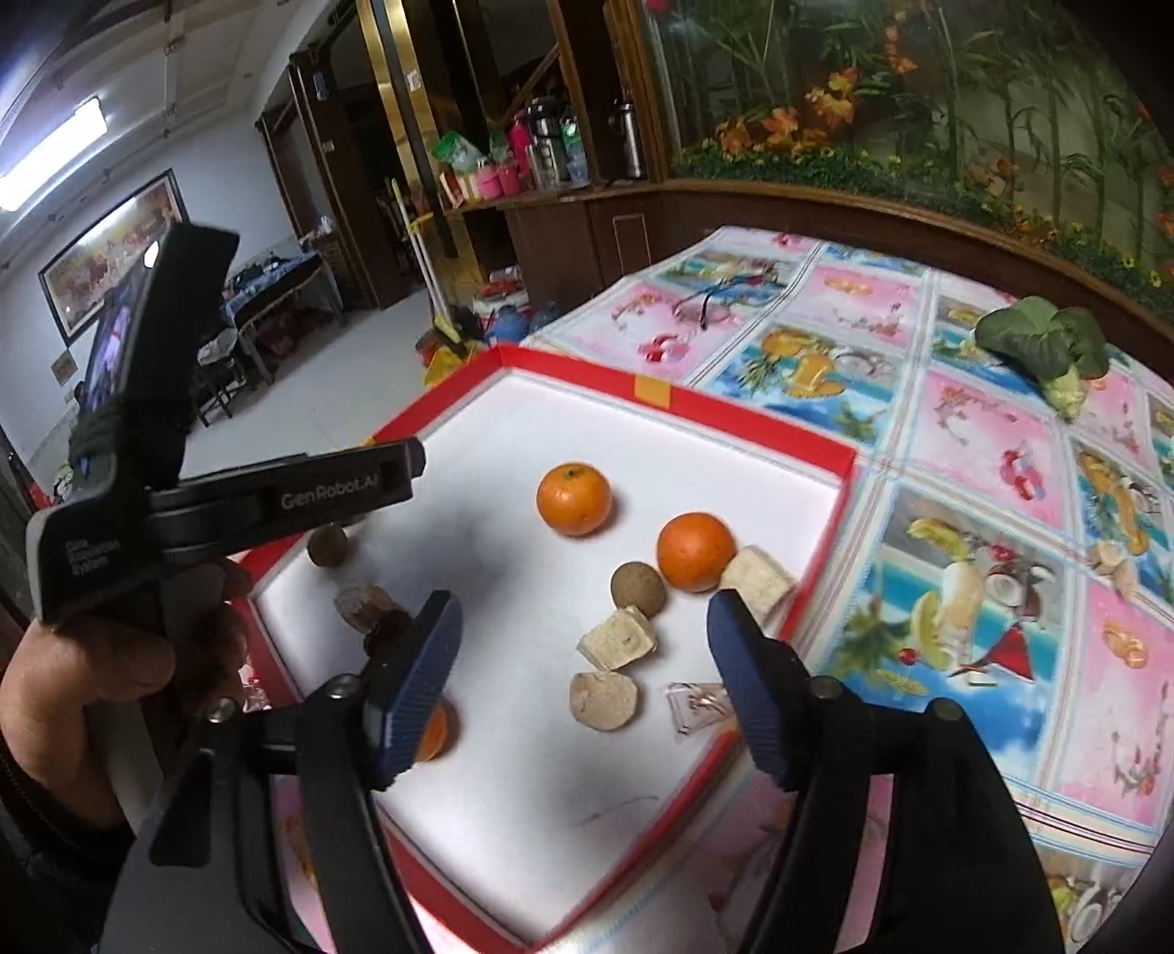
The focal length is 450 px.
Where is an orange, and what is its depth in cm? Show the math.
Pixel: (695, 544)
Endpoints: (673, 584), (713, 516)
Apparent size = sqrt((713 - 673)**2 + (584 - 516)**2) = 79 px
Actual size ~ 3.2 cm
Distance = focal length * actual size / apparent size = 450 * 3.2 / 79 = 18.2 cm
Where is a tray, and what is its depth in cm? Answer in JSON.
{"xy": [515, 829], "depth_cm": 13.0}
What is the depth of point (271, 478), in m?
0.10
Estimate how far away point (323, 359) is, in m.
2.81
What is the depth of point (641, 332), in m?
0.37
